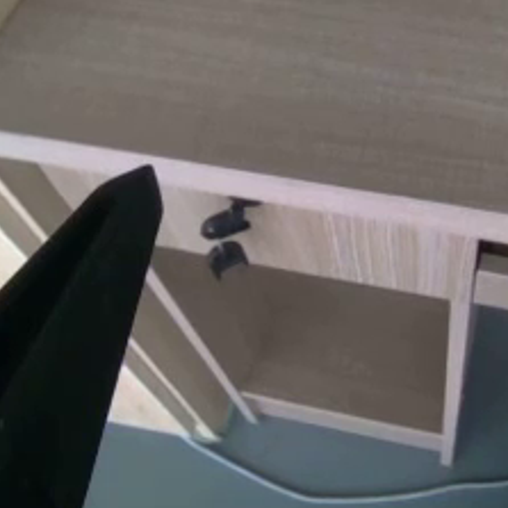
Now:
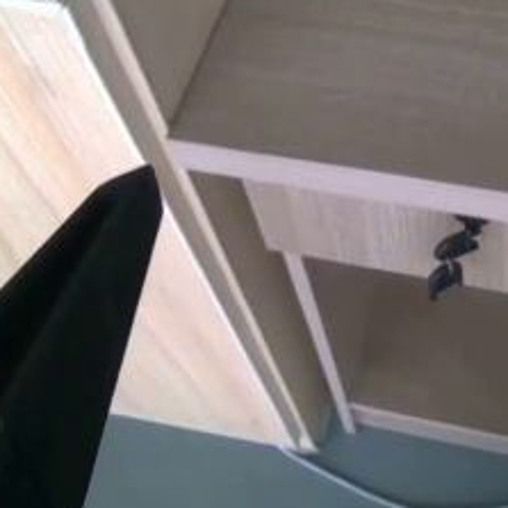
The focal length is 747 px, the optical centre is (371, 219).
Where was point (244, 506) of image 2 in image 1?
[144, 494]
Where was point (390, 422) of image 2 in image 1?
[289, 412]
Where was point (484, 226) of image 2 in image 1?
[255, 207]
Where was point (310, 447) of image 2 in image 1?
[211, 436]
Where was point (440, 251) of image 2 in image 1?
[209, 230]
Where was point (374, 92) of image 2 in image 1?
[145, 77]
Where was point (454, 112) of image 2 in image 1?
[215, 95]
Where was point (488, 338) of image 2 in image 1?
[381, 328]
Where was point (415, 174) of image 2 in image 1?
[166, 153]
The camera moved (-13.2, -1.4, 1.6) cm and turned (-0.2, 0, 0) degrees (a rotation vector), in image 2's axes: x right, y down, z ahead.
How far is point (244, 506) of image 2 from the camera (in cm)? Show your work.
In image 1: (144, 494)
Lens distortion: small
Corrected for the turn = (144, 494) rotated by (0.2, 0, 0) degrees = (144, 491)
Parallax in x = 144 - 244 = -100 px
Pixels from centre = 144 - 371 = -227 px
Depth = (focal length * move right - pixels from centre * move ahead) / parallax = (747 * (-13.2) - (-227) * 1.6) / (-100) = (-9860.4 - (-363.2)) / (-100) = -9497.2 / (-100) = 95.0 cm
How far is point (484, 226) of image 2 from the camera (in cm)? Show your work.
In image 1: (255, 207)
Lens distortion: small
Corrected for the turn = (255, 207) rotated by (0.2, 0, 0) degrees = (255, 204)
Parallax in x = 255 - 484 = -229 px
Pixels from centre = 255 - 371 = -116 px
Depth = (focal length * move right - pixels from centre * move ahead) / parallax = (747 * (-13.2) - (-116) * 1.6) / (-229) = (-9860.4 - (-185.6)) / (-229) = -9674.8 / (-229) = 42.2 cm
